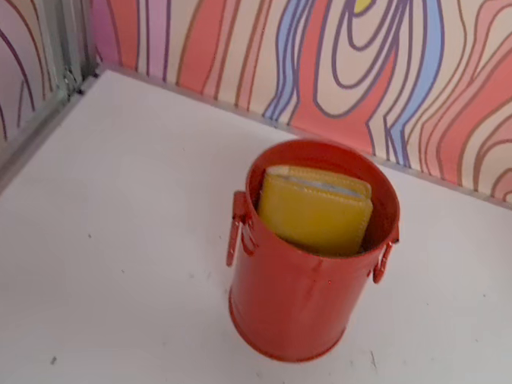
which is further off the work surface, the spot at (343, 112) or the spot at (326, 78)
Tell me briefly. Of the spot at (343, 112) and the spot at (326, 78), the spot at (326, 78) is higher.
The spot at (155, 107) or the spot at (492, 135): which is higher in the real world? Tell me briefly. The one that's higher is the spot at (492, 135).
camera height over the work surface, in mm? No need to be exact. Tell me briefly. The lens's height over the work surface is 319 mm.
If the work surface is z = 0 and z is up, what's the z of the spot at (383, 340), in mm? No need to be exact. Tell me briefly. The spot at (383, 340) is 0 mm above the work surface.
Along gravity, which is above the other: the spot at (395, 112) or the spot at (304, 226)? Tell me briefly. Of the spot at (395, 112) and the spot at (304, 226), the spot at (304, 226) is higher.
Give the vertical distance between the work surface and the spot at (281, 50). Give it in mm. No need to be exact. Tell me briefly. The spot at (281, 50) is 56 mm above the work surface.
